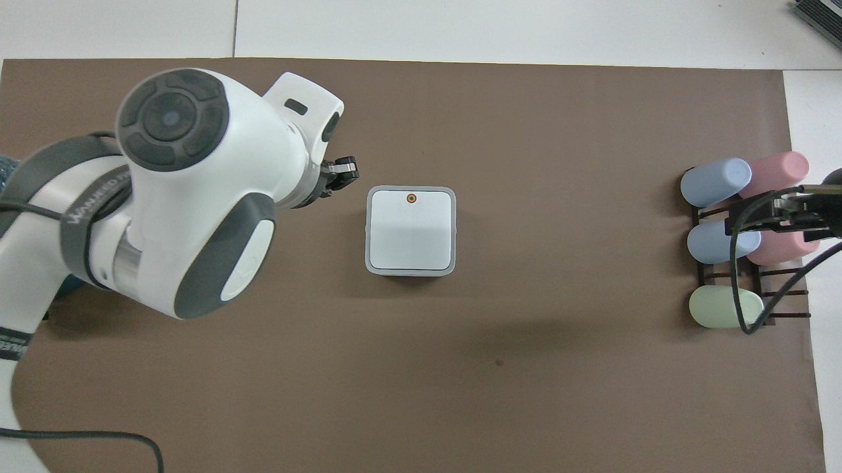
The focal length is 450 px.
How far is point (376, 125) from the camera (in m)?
0.914
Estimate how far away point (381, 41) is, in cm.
93.9
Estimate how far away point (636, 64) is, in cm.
93.5
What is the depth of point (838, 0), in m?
0.892
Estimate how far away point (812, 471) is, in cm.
82.2
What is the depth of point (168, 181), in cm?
27.9
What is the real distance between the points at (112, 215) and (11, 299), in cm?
9.6
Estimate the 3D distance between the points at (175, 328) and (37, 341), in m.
0.260
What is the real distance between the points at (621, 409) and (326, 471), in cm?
55.9
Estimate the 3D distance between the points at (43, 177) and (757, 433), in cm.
111.4
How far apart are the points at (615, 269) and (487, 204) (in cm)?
27.9
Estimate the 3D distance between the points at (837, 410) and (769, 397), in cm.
12.9
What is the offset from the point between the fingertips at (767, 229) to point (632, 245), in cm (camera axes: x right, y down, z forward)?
0.7, 2.6, 35.5
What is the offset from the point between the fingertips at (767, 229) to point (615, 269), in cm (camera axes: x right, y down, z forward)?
-2.9, 7.2, 34.9
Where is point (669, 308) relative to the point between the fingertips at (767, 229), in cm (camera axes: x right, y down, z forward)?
6.7, 14.6, 32.9
